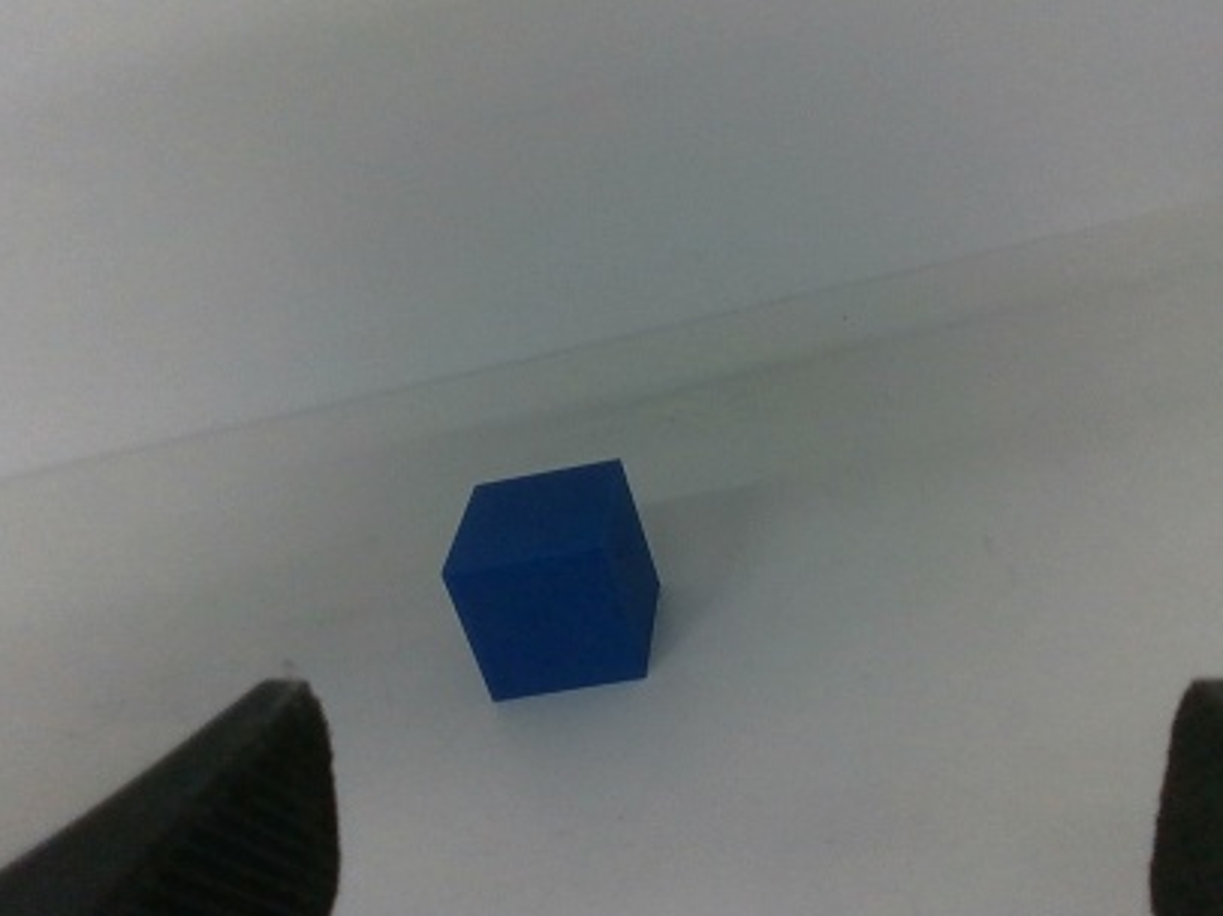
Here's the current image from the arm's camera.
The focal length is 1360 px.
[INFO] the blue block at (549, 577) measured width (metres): 0.06
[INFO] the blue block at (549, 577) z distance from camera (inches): 16
